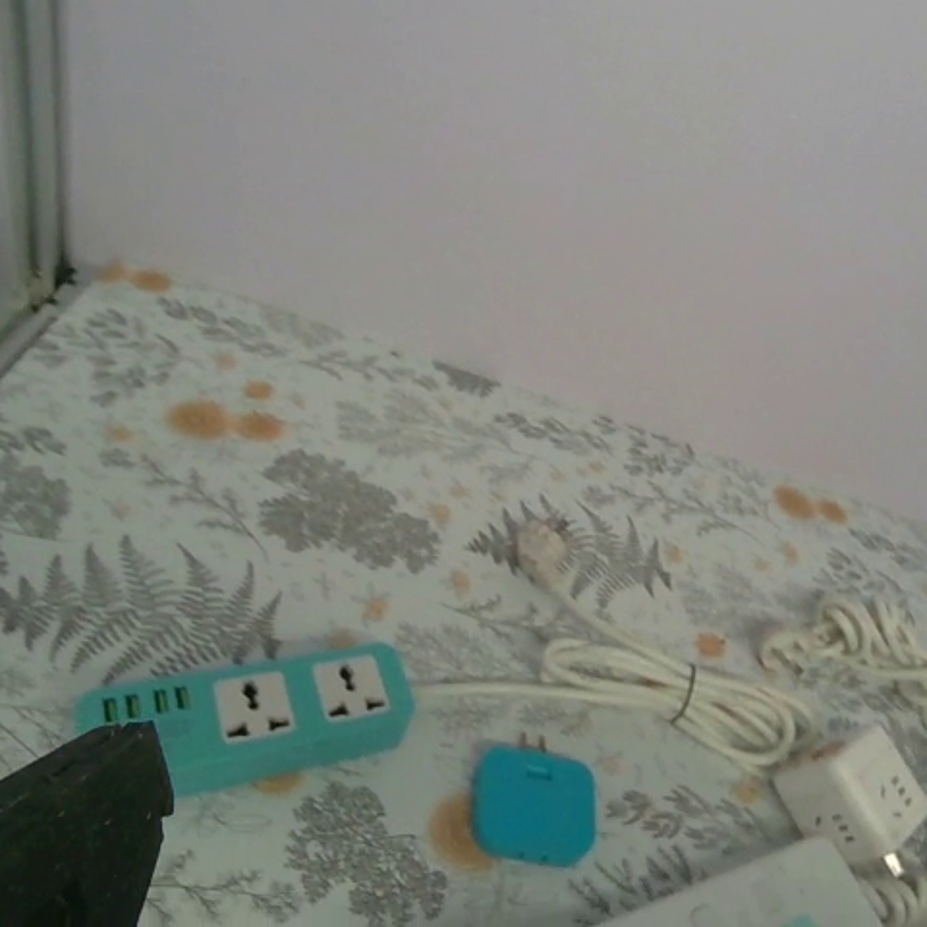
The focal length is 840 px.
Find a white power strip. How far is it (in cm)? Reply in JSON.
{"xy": [794, 889], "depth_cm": 43.9}
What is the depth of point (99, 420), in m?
0.541
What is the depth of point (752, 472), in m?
0.753
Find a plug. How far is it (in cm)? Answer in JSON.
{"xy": [846, 786], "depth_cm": 46.0}
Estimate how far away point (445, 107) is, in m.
0.570
